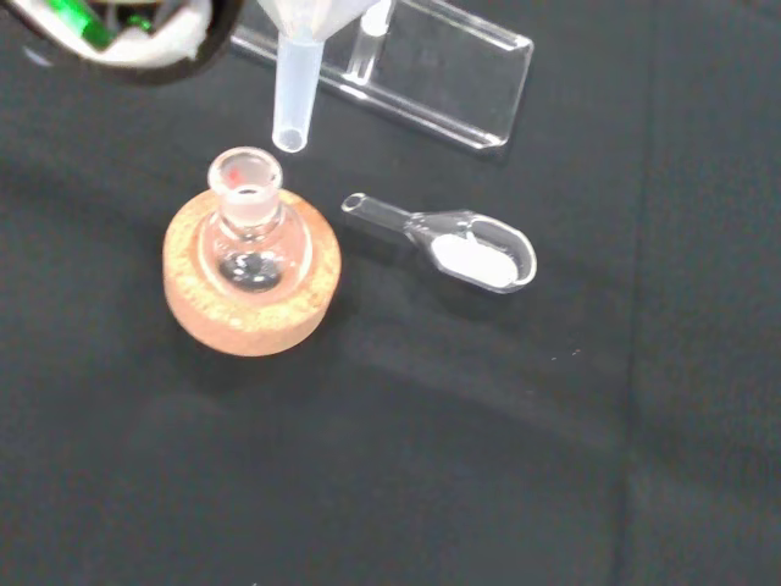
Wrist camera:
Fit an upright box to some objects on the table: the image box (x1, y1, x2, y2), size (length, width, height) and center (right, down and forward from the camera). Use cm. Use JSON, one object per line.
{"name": "glass weighing scoop", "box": [342, 193, 537, 294], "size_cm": [10.6, 3.0, 2.5], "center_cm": [2.6, -2.8, 39.0]}

